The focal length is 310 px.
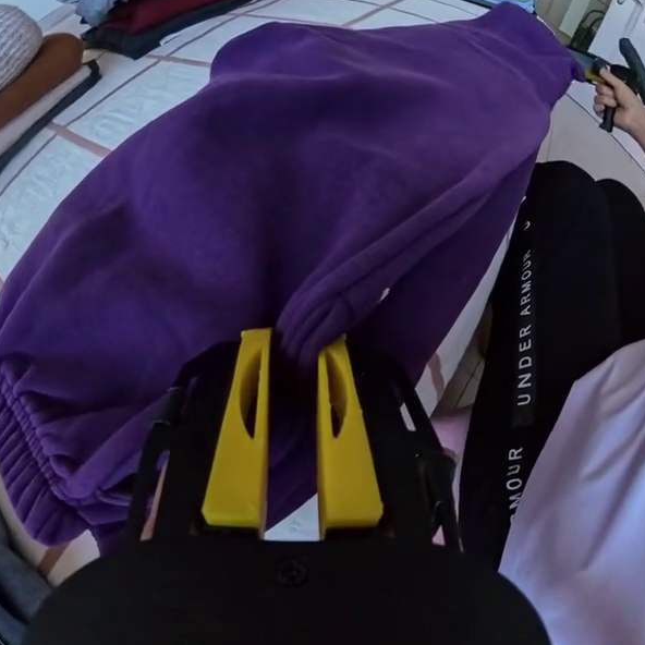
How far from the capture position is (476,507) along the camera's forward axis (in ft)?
0.994

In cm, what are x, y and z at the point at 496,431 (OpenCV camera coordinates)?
(21.2, 12.6, 32.4)

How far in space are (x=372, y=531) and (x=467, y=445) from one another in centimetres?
38.7

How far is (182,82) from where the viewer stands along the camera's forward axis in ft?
1.084

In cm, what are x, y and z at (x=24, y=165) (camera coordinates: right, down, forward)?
(-44.3, -25.5, 28.3)

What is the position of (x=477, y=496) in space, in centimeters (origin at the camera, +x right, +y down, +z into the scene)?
(19.4, 20.3, 31.0)

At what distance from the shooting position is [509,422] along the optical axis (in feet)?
1.013

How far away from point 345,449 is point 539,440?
11.82 inches

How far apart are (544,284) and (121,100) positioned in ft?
2.102

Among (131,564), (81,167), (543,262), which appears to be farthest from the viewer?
(543,262)

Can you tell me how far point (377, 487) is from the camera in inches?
2.68

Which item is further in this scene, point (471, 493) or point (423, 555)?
point (471, 493)

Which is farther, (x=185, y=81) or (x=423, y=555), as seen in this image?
(x=185, y=81)

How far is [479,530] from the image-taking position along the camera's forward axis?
0.280 meters

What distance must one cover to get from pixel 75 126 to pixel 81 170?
0.425 ft

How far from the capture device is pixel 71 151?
288mm

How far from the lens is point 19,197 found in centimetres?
26.5

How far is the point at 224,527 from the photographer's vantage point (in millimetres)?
57

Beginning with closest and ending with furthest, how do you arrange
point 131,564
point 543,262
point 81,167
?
point 131,564
point 81,167
point 543,262

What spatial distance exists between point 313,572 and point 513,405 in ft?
1.156

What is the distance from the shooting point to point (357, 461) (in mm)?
74

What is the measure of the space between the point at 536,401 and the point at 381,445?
30.7cm
